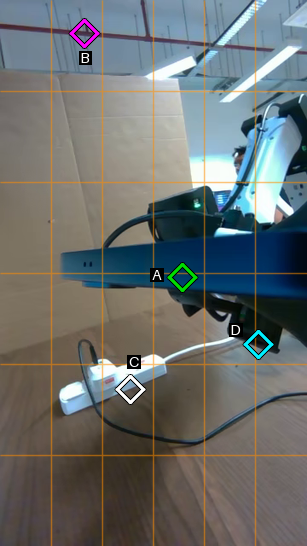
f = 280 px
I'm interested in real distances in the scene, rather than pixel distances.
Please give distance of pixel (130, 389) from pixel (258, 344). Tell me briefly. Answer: approx 0.366 m
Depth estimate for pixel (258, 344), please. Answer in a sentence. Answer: That's 0.225 m.
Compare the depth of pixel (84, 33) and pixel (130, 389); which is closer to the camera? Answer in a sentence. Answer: That would be pixel (130, 389).
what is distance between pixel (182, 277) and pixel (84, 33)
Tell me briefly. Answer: 3.882 m or so.
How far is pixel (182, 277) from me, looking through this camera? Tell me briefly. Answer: Maybe 0.078 m.
